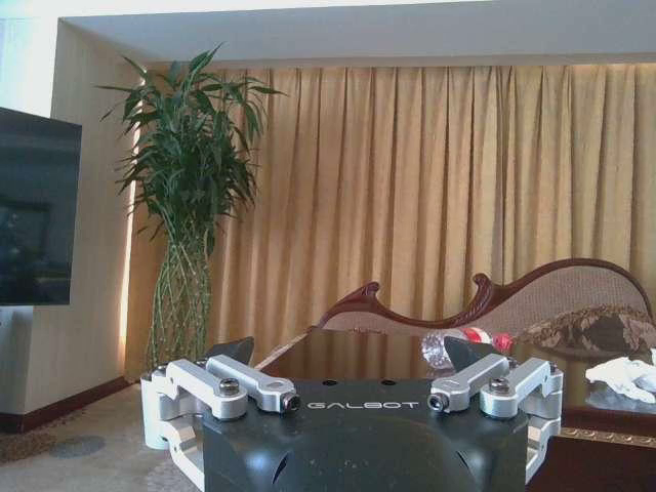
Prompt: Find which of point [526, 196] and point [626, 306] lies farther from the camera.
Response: Point [526, 196].

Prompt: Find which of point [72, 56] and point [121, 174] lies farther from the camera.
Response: Point [121, 174].

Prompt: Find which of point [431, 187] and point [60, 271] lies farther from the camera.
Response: Point [431, 187].

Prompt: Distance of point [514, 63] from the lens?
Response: Around 258 cm.

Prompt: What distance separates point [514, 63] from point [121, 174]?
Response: Around 268 cm.

